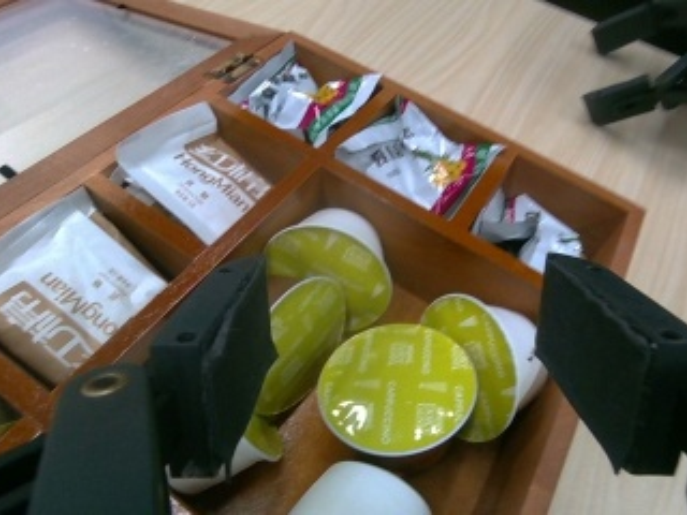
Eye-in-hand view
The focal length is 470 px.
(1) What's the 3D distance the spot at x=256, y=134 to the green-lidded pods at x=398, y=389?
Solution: 0.122 m.
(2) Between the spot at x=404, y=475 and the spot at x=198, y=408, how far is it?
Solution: 0.111 m.
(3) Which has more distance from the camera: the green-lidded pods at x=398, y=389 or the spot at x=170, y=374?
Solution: The green-lidded pods at x=398, y=389.
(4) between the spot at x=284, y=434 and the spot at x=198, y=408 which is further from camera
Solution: The spot at x=284, y=434.
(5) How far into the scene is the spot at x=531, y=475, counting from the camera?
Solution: 0.135 m.
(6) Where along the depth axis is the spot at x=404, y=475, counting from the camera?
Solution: 0.157 m.
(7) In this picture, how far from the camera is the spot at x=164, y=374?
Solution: 0.069 m.
